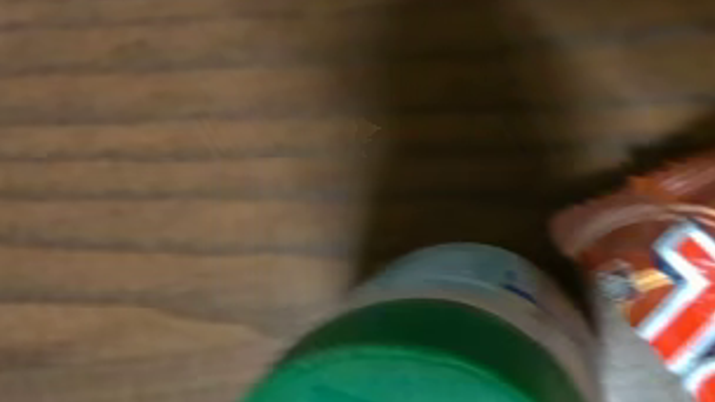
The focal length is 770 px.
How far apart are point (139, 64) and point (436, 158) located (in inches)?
3.08

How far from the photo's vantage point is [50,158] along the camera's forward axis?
8.54 inches

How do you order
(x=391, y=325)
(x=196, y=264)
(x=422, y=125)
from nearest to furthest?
(x=391, y=325)
(x=422, y=125)
(x=196, y=264)

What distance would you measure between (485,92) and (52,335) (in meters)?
0.136

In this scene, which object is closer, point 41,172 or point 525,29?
point 525,29

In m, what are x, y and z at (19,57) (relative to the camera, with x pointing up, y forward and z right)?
(0.036, 0.215, -0.084)

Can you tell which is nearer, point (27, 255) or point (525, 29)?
point (525, 29)

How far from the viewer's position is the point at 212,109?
202 millimetres

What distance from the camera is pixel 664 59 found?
6.67 inches

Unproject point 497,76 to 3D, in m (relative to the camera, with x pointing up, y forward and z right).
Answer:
(0.029, 0.181, 0.034)

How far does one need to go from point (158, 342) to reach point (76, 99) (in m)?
0.066

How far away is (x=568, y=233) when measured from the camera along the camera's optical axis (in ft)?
0.565

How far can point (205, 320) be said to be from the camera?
21.1 cm

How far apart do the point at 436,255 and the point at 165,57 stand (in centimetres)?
8.5

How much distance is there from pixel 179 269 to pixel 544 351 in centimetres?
11.8

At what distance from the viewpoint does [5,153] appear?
0.220 metres

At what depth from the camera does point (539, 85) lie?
0.179m

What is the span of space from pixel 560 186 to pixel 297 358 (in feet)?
0.297

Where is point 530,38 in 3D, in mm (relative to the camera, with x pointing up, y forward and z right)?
(38, 178, 41)

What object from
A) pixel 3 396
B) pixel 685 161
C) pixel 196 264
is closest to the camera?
pixel 685 161

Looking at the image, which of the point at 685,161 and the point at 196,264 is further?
the point at 196,264

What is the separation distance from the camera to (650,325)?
155 mm

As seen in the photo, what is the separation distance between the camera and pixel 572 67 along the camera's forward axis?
0.577ft
